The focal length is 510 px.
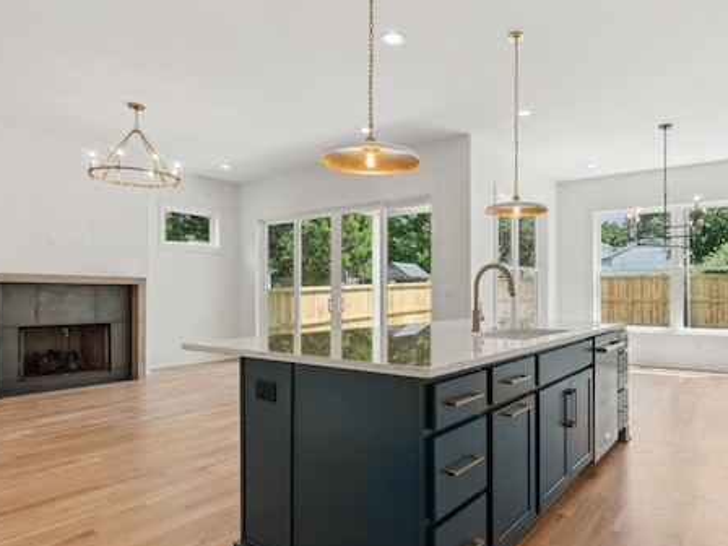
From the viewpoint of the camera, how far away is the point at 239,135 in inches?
240

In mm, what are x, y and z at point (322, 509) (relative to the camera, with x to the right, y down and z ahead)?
(-136, 810, 1726)

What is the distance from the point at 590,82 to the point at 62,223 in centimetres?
589

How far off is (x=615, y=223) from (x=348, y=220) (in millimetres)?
4072

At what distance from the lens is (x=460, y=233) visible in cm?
576

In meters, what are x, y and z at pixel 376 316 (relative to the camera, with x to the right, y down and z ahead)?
(0.19, 0.60, 6.97)

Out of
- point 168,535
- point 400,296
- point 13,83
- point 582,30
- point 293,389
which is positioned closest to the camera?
point 293,389

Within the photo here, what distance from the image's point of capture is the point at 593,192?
755cm

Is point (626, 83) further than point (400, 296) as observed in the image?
No

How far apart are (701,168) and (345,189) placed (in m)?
4.91

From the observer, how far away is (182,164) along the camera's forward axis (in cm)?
747

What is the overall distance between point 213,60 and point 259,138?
2.01 m

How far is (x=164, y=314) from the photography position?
7537 mm

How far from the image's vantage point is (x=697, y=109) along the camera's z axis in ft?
15.3

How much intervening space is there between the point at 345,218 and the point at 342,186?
1.48 feet

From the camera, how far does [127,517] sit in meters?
2.55

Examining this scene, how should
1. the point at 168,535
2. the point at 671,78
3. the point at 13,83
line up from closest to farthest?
the point at 168,535, the point at 671,78, the point at 13,83

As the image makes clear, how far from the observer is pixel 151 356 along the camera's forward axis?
7.39 m

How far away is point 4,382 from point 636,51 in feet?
22.3

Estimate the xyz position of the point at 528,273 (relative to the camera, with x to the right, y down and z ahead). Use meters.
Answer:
(2.42, 0.01, 7.16)

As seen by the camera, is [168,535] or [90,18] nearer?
[168,535]

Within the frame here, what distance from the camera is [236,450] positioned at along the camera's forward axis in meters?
3.53

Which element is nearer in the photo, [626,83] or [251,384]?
[251,384]
